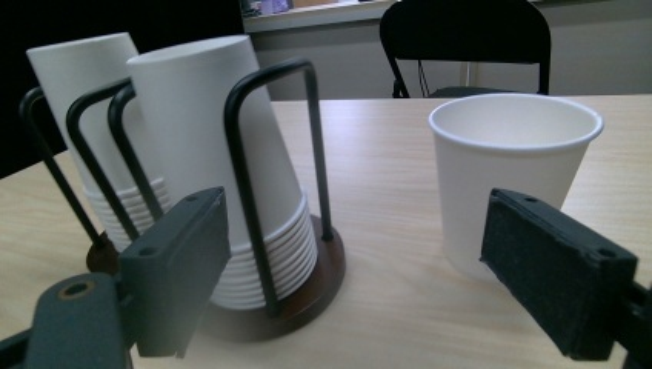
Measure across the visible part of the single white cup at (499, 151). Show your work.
Actual size ≈ 10.5 cm
Endpoints: (446, 253), (530, 94)
Size in the image = sqrt((530 - 446)^2 + (253 - 94)^2) = 180 px
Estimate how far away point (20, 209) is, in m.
0.355
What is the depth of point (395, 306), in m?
0.186
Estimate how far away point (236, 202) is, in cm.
15.6
